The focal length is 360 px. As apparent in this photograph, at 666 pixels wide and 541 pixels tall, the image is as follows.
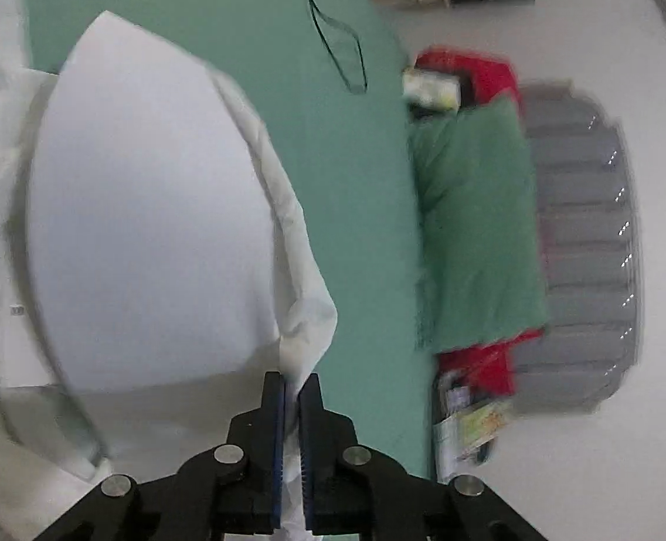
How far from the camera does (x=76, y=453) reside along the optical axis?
12.5cm

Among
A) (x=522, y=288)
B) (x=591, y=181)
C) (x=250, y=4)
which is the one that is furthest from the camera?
(x=591, y=181)

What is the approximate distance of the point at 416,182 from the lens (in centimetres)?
95.8

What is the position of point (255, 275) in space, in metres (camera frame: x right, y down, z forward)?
(-0.035, 0.002, 0.160)

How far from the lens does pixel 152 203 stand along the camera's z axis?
14.9cm

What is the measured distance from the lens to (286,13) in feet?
1.314

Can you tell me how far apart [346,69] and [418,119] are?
1.765ft

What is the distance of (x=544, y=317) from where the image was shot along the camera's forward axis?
872mm

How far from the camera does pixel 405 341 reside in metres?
0.735

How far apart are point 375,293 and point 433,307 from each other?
378 millimetres

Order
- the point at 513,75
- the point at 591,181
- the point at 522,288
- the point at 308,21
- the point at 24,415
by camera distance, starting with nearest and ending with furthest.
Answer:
1. the point at 24,415
2. the point at 308,21
3. the point at 522,288
4. the point at 513,75
5. the point at 591,181

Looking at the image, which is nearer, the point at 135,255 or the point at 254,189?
the point at 135,255

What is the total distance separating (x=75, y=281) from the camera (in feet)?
0.440

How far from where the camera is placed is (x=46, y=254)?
127 mm

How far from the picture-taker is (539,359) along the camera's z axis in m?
1.393

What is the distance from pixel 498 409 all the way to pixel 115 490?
1276 mm

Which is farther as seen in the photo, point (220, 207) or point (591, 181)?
point (591, 181)

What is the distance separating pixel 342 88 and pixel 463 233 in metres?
0.511

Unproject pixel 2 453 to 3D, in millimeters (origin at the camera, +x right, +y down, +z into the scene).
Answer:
(-149, 83, 95)

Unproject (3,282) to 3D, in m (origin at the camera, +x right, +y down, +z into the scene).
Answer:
(-0.147, 0.003, 0.112)

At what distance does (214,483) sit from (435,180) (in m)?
0.960

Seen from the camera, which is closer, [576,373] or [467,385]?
[467,385]

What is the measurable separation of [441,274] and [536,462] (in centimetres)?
134.7
